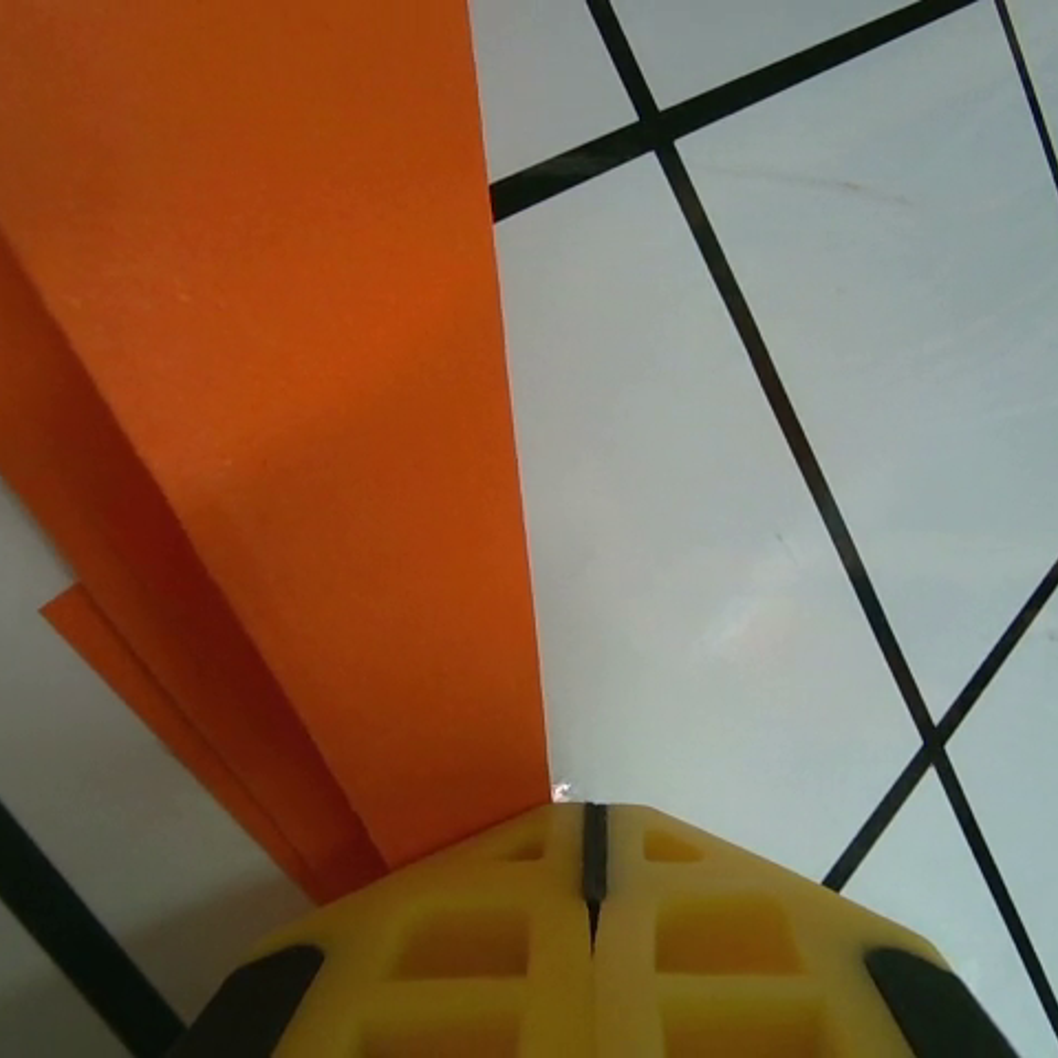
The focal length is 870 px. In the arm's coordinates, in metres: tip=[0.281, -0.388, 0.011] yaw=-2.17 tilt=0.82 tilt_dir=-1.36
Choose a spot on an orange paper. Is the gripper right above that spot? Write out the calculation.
Orange paper: pixel (234, 188)
Going straight down, the gripper lands at: (568, 842)
Offset right in the image ≈ -0.041 m
Offset up in the image ≈ 0.059 m
Image right, in the arm's axes = (cos(yaw), sin(yaw)) = (cos(-2.17), sin(-2.17)) = (-0.564, -0.826)
Image up, in the arm's axes = (-sin(yaw), cos(yaw)) = (0.826, -0.564)
Move = offset right × image right + offset up × image up = -0.041 × (-0.564, -0.826) + 0.059 × (0.826, -0.564) = (0.072, 0.001) m
New position = tip + move = (0.281, -0.388) + (0.072, 0.001) = (0.353, -0.387) m
Distance to move = √(0.072² + 0.001²) = 0.072 m
Lined up (within 0.02 m)? 0.072 ≥ 0.02, so no
